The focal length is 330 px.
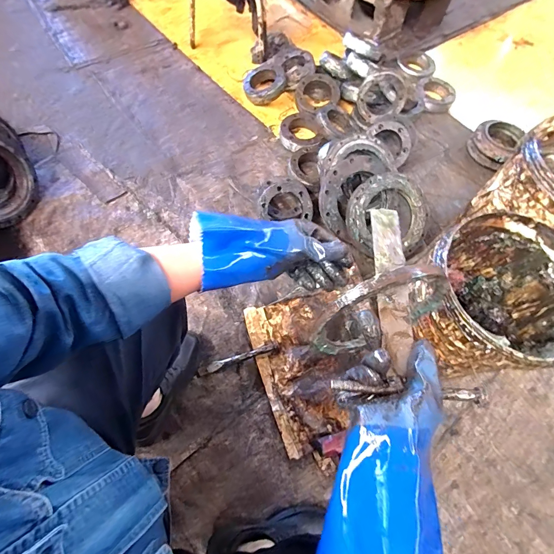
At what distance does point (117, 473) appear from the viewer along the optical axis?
0.971 ft

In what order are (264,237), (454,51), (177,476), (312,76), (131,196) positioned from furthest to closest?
(454,51) > (312,76) > (131,196) > (177,476) > (264,237)

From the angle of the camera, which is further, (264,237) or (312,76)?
(312,76)

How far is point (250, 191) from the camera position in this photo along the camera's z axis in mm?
1033

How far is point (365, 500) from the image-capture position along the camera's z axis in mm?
271

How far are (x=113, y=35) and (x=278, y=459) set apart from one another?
1751 millimetres

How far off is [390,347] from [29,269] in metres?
0.369

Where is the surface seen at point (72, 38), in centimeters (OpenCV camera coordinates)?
(-88.5, -102.9, 140.9)

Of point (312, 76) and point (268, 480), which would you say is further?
point (312, 76)

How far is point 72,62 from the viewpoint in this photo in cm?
131.6

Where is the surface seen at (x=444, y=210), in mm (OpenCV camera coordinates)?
(535, -214, 1043)

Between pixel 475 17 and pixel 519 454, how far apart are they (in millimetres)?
1708

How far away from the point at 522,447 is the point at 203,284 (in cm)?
84.4

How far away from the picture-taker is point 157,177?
3.420ft

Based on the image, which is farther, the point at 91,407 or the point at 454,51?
the point at 454,51

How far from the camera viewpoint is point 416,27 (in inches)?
52.53

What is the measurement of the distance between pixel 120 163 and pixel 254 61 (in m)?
0.671

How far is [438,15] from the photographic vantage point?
4.341 feet

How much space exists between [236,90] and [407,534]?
4.599 feet

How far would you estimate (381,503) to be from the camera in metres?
0.262

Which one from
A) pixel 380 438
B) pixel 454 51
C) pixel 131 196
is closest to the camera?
pixel 380 438

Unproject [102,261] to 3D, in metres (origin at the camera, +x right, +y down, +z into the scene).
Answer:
(-0.185, -0.017, 0.346)

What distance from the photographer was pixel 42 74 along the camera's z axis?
4.180ft
